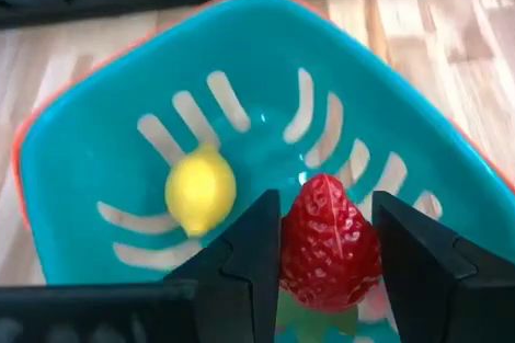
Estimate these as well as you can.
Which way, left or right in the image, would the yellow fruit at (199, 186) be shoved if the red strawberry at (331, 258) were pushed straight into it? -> left
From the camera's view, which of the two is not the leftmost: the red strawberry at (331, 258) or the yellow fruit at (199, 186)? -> the red strawberry
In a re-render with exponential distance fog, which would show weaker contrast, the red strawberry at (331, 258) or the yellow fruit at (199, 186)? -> the yellow fruit
